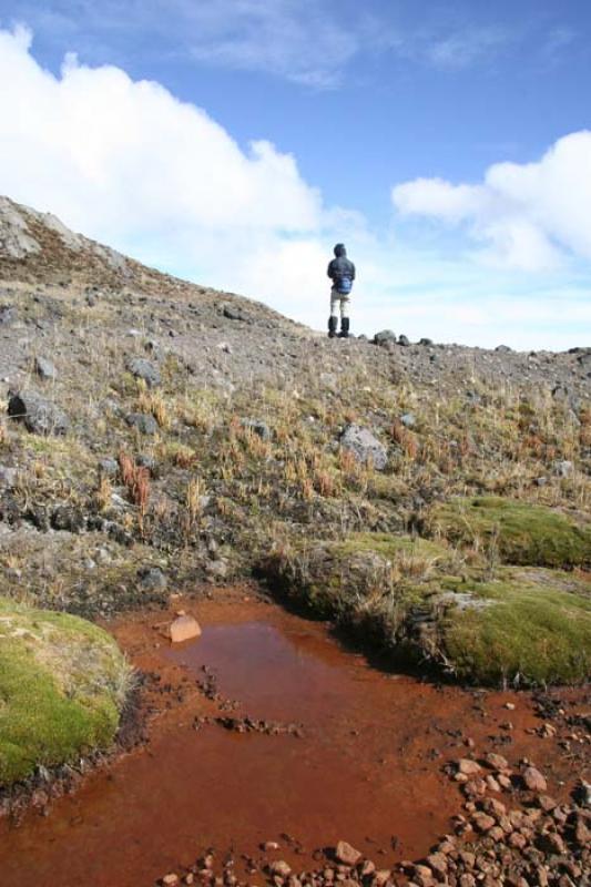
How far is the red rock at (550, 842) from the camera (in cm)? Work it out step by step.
Edge pixels: (536, 843), (564, 843)
Real span ≈ 20.0 cm
Span in pixels = 564 - 536 = 28 px
Focal length ≈ 720 px
Depth = focal length · real span / span in pixels = 720 · 20.0 / 28 = 514.3 cm
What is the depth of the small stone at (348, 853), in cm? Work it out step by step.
Edge pixels: (334, 846), (359, 861)
Real span ≈ 20.4 cm
Span in pixels = √((359 - 334)² + (861 - 846)²) = 29 px
Depth = focal length · real span / span in pixels = 720 · 20.4 / 29 = 506.5 cm
